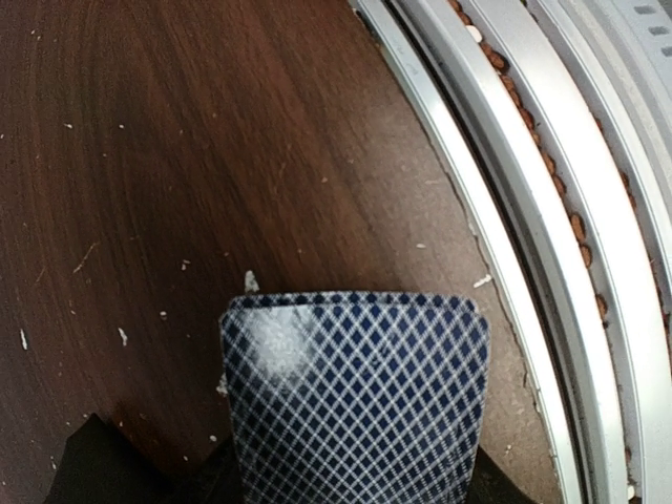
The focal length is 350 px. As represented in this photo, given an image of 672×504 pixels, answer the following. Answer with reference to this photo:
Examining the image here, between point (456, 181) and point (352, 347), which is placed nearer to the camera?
point (352, 347)

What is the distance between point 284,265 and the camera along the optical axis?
101 millimetres

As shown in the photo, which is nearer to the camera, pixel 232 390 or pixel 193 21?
pixel 232 390

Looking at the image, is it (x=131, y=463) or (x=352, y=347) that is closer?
(x=352, y=347)

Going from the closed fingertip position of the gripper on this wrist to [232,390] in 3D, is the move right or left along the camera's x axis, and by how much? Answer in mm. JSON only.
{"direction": "left", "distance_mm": 26}

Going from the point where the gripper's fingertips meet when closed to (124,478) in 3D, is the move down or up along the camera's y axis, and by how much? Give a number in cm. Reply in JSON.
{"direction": "down", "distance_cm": 2.3}

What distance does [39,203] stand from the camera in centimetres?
10.7

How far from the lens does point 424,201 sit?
100 mm

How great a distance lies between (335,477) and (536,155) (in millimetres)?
106

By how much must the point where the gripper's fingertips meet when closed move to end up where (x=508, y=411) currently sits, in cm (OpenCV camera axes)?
(5.1, -0.5, 0.4)

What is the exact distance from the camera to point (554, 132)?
97mm

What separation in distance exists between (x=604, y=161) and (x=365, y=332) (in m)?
0.101

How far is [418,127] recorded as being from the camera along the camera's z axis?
0.100 meters

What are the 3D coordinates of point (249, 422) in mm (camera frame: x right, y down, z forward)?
(-22, 36, 71)

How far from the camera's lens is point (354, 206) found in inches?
3.96

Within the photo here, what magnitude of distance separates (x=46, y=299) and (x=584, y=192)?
0.665 feet

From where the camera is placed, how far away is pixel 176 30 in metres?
0.104

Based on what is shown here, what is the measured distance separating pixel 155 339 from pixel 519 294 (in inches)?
4.58

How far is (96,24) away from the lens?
10.7cm

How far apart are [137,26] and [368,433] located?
6.51 inches

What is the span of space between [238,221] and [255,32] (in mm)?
68

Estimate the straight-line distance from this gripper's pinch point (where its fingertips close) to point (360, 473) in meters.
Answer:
0.026

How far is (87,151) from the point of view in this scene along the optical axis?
106mm

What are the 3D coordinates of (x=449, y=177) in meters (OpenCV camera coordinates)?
(0.031, -0.025, 0.099)

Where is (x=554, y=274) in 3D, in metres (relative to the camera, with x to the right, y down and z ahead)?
(0.065, 0.004, 0.098)
